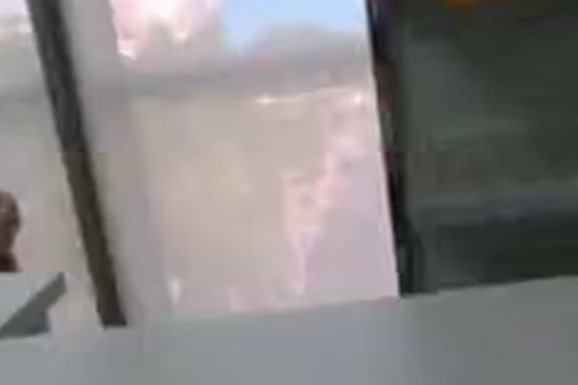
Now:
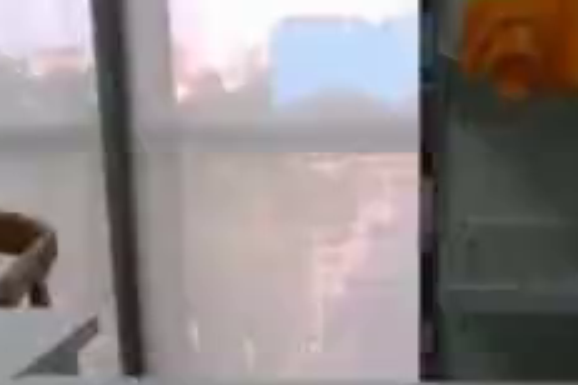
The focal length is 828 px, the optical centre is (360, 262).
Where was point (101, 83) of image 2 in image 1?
[42, 48]
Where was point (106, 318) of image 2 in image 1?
[75, 275]
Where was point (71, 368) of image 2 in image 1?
[42, 326]
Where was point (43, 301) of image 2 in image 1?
[10, 266]
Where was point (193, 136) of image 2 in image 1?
[145, 89]
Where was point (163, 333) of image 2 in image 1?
[138, 283]
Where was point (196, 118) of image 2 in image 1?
[145, 72]
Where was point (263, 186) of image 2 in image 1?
[222, 128]
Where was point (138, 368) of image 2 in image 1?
[121, 328]
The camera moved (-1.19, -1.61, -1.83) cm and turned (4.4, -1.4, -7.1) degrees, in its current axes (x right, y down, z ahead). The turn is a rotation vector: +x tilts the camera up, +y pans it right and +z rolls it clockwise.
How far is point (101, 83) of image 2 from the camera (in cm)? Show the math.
Same point in image 1: (42, 48)
Lens distortion: small
Without the rotation = (42, 48) rotated by (-4.4, 1.4, 7.1) degrees = (95, 81)
Shift in x = 95 - 101 = -6 px, too small to triangulate
Depth ≈ 182.3 cm
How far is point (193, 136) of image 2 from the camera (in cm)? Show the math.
Same point in image 1: (145, 89)
Lens distortion: small
Without the rotation = (145, 89) rotated by (-4.4, 1.4, 7.1) degrees = (188, 132)
Shift in x = 188 - 193 = -5 px, too small to triangulate
Depth ≈ 183.8 cm
